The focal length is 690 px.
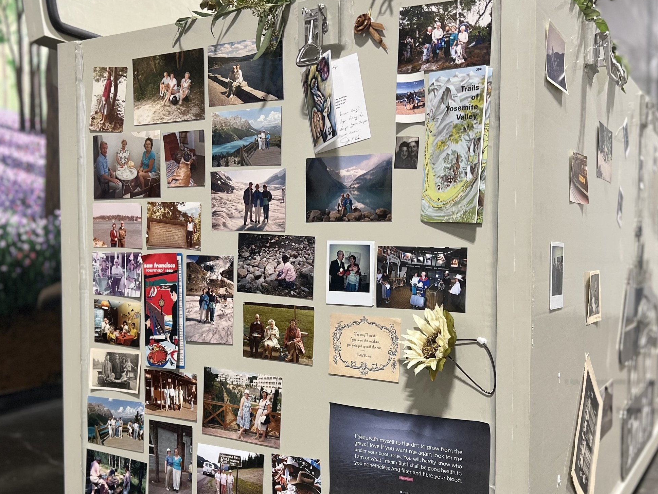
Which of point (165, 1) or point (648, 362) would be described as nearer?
point (165, 1)

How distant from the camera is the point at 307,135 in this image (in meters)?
1.47

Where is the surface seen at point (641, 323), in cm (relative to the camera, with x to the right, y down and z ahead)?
(112, 27, 247)

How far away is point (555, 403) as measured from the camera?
4.80ft

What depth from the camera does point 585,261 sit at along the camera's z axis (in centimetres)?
169

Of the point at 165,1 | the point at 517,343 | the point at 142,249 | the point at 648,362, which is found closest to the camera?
the point at 517,343

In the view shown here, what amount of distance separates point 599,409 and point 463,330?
2.46ft

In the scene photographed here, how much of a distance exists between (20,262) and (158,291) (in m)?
2.83

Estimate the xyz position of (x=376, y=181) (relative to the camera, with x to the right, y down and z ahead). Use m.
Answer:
(0.10, -0.13, 1.40)

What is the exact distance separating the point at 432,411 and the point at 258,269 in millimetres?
491

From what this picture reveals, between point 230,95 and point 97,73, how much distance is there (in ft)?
1.33

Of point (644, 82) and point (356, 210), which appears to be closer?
point (356, 210)

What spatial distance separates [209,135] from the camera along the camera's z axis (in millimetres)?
1592

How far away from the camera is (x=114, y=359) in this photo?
67.4 inches

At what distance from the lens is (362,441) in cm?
142

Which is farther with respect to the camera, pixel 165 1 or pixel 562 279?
pixel 165 1

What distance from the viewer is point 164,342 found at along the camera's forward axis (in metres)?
1.64

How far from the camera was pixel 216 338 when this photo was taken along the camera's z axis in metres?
1.58

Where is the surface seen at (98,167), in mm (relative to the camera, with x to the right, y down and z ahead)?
(-588, -201, 1746)

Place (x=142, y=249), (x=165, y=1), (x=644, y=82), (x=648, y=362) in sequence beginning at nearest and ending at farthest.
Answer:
(x=142, y=249)
(x=165, y=1)
(x=648, y=362)
(x=644, y=82)

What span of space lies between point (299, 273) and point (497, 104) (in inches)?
20.8

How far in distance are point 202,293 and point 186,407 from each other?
0.28 m

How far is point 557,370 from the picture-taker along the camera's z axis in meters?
1.48
